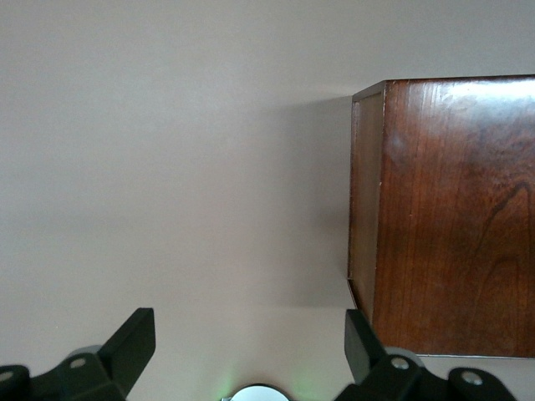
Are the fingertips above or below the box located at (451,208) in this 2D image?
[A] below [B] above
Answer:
[A] below
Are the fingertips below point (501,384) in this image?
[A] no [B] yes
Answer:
[A] no
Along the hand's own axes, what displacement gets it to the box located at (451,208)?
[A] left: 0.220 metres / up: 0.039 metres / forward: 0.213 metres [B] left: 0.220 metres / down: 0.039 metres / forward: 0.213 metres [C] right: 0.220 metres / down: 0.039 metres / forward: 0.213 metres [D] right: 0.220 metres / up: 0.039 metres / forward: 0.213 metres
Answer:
[D] right: 0.220 metres / up: 0.039 metres / forward: 0.213 metres
